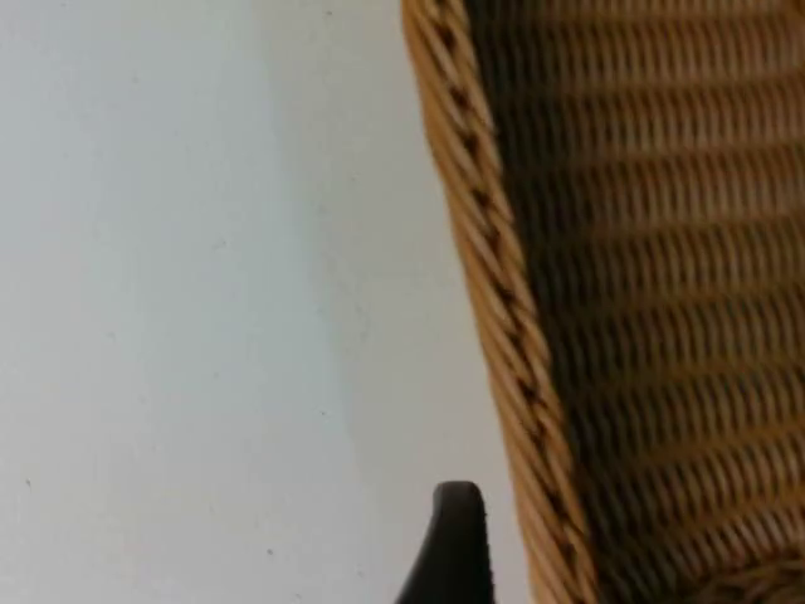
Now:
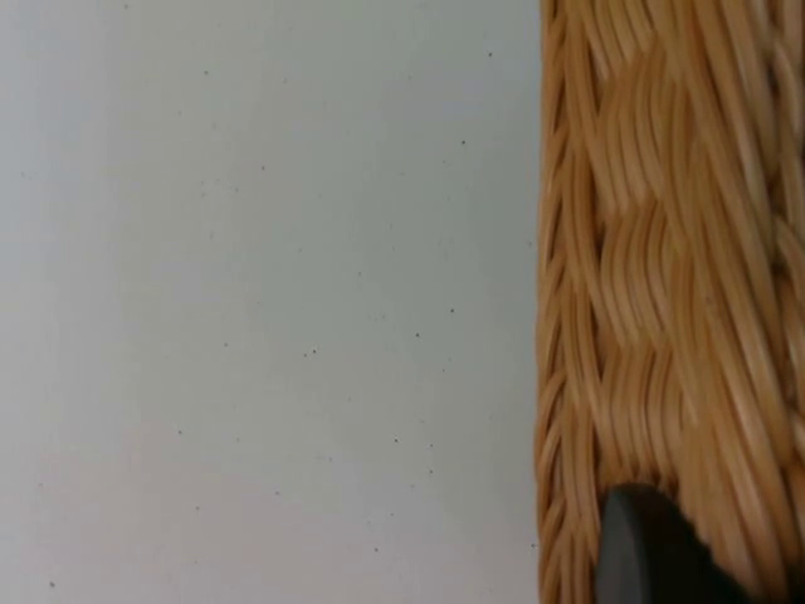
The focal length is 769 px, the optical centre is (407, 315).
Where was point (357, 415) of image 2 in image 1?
[274, 287]
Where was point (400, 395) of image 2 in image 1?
[313, 262]
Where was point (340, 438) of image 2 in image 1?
[261, 310]
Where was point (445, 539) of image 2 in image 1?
[382, 384]
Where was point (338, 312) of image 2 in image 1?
[238, 195]
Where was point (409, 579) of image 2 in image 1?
[352, 425]
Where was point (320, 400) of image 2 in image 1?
[235, 279]
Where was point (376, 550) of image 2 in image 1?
[315, 404]
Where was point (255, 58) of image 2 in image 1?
out of view
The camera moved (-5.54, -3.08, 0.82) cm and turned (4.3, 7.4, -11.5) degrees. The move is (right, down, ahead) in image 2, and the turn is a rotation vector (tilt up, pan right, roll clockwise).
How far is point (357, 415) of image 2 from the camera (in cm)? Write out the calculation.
In image 1: (274, 287)
Lens distortion: small
Corrected for the turn = (274, 287) rotated by (-4.3, -7.4, 11.5) degrees = (172, 308)
Disparity in x = 172 − 357 = -185 px
Pixels from centre = 172 − 407 = -235 px
Depth = (focal length × move right − pixels from centre × move ahead) / disparity = (769 × (-5.54) − (-235) × 0.82) / (-185) = (-4260.26 − (-192.7)) / (-185) = -4067.56 / (-185) = 22.0 cm
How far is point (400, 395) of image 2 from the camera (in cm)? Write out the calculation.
In image 1: (313, 262)
Lens distortion: small
Corrected for the turn = (313, 262) rotated by (-4.3, -7.4, 11.5) degrees = (218, 291)
Disparity in x = 218 − 400 = -182 px
Pixels from centre = 218 − 407 = -189 px
Depth = (focal length × move right − pixels from centre × move ahead) / disparity = (769 × (-5.54) − (-189) × 0.82) / (-182) = (-4260.26 − (-154.98)) / (-182) = -4105.28 / (-182) = 22.6 cm
